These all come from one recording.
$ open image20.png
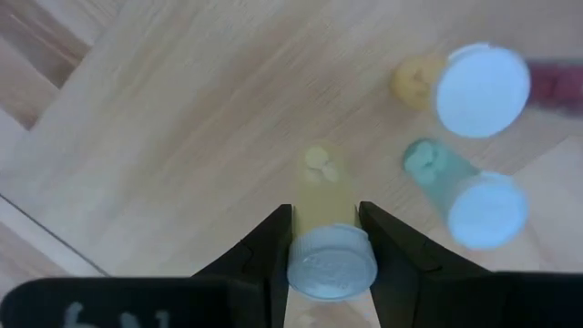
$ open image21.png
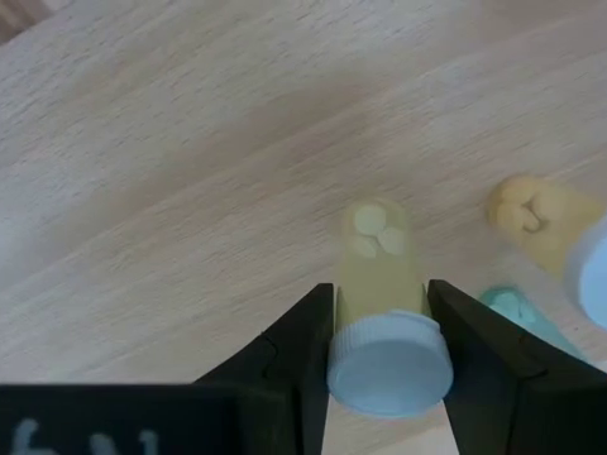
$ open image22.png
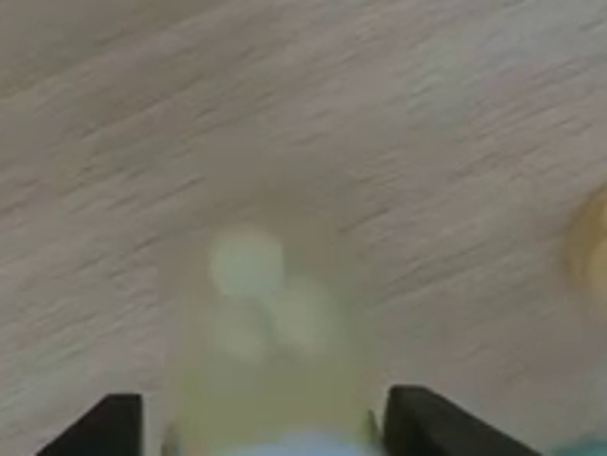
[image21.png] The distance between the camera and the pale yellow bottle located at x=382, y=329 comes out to 3.1 inches.
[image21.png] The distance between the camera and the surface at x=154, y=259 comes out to 5.9 inches.
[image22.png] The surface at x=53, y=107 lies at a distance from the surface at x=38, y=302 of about 1.1 inches.
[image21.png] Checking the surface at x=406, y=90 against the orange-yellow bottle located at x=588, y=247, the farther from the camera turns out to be the surface at x=406, y=90.
